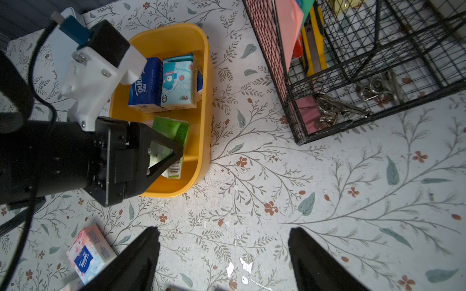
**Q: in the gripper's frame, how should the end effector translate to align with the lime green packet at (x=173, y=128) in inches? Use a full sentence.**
The lateral and vertical move bringing the gripper in line with the lime green packet at (x=173, y=128) is 2.8 inches to the left and 0.2 inches up.

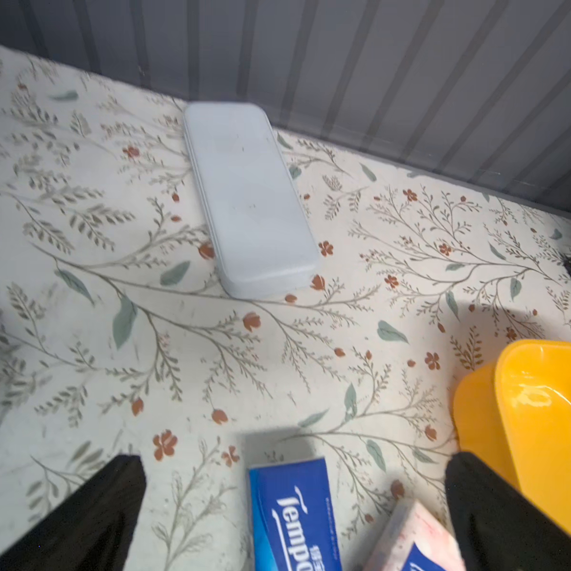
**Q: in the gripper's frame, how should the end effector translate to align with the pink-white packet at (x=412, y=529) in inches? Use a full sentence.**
The lateral and vertical move bringing the gripper in line with the pink-white packet at (x=412, y=529) is 3.2 inches to the right and 5.4 inches down.

